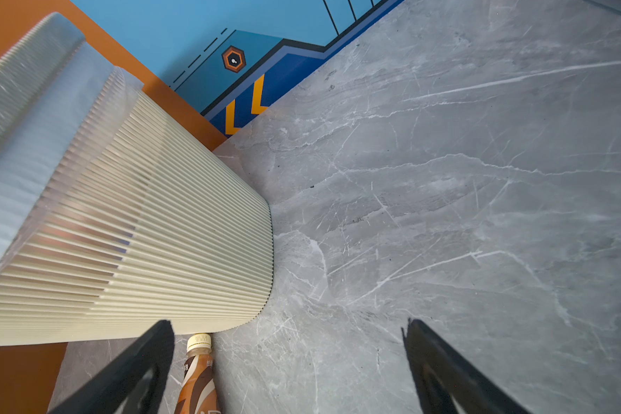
Toward which side edge of the image should the brown bottle near (196, 401) be moved to line up with the gripper? right
Seen in this image, does the white cap near (201, 340) lie right or left of the gripper? left
Would the fingertips move past the white cap near (201, 340) with the gripper advancing 7 centimetres? Write 1 for yes and 0 for no. 0
